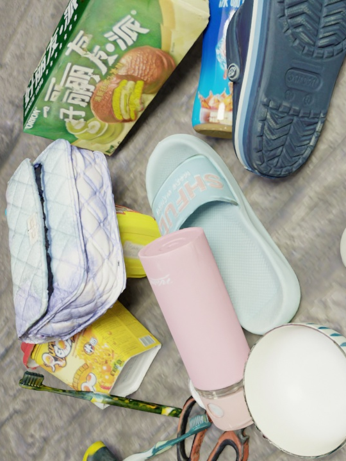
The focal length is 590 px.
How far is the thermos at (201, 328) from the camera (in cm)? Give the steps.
Opposite edges: (167, 234), (244, 427)
Real size across the line of sight ≈ 20.4 cm
Apparent size = √((244 - 167)² + (427 - 234)²) = 208 px
Depth = focal length × real size / apparent size = 590 × 20.4 / 208 = 57.9 cm
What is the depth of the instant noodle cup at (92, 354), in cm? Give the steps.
Opposite edges: (29, 368), (132, 314)
Real size across the line of sight ≈ 13.7 cm
Apparent size = √((132 - 29)² + (368 - 314)²) = 116 px
Depth = focal length × real size / apparent size = 590 × 13.7 / 116 = 69.7 cm
